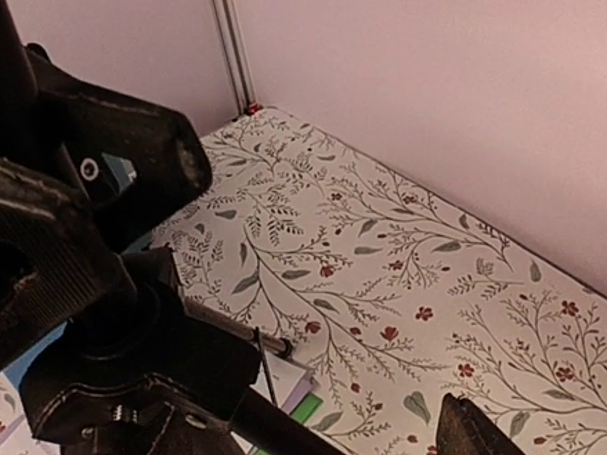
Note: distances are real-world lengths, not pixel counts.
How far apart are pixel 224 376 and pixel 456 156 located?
0.463 metres

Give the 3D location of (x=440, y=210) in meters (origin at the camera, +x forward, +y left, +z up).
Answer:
(0.544, -0.162, 0.018)

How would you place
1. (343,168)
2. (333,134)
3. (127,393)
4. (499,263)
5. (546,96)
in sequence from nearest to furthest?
(127,393), (546,96), (499,263), (343,168), (333,134)

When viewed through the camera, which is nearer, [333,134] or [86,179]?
[86,179]

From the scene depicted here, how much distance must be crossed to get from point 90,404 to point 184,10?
765 millimetres

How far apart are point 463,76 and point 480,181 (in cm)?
12.2

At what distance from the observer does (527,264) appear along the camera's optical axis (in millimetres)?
458

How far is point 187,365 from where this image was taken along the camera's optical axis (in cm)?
10.5

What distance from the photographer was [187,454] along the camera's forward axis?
0.097 meters

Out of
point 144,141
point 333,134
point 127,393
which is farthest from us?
point 333,134

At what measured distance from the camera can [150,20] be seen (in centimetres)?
70.0

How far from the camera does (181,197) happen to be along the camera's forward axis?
0.082 m

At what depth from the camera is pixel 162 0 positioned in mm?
696

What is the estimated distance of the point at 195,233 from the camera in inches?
23.19

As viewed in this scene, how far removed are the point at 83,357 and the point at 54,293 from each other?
42 millimetres

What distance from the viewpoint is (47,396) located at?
102 millimetres

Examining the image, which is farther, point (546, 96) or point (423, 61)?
point (423, 61)

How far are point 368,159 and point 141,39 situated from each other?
425 millimetres

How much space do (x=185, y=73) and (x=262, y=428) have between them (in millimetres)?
770

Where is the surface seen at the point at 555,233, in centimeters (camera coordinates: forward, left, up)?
(44.3, -26.1, -1.0)

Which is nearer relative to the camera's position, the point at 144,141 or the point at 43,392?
the point at 144,141

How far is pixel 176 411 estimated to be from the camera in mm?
92

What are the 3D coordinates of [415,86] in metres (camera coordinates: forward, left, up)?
(0.508, -0.128, 0.159)
